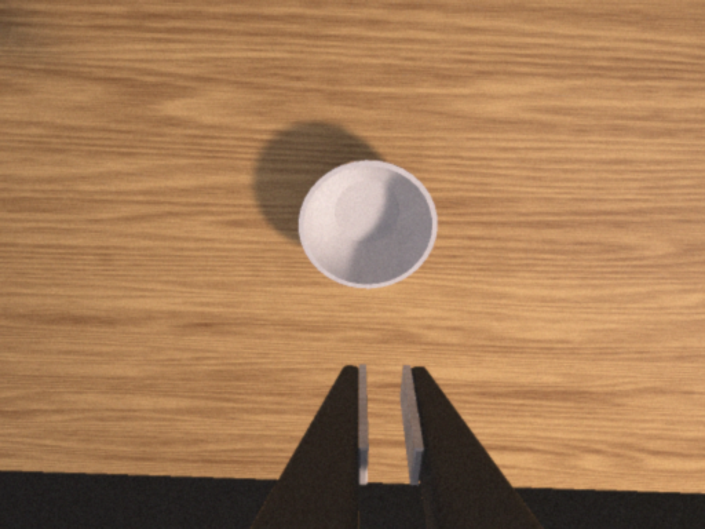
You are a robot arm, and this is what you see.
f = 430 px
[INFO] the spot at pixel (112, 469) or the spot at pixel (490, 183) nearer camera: spot at pixel (490, 183)
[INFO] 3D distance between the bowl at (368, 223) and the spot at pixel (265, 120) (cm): 9.1
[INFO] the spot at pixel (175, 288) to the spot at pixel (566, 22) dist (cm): 30.1
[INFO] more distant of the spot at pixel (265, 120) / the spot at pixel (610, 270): spot at pixel (610, 270)
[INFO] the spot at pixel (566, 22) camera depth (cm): 23.6
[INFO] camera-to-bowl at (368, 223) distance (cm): 29.0
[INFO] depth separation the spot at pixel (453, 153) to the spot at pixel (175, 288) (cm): 5.0
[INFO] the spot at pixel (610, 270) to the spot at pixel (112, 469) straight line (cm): 47.3
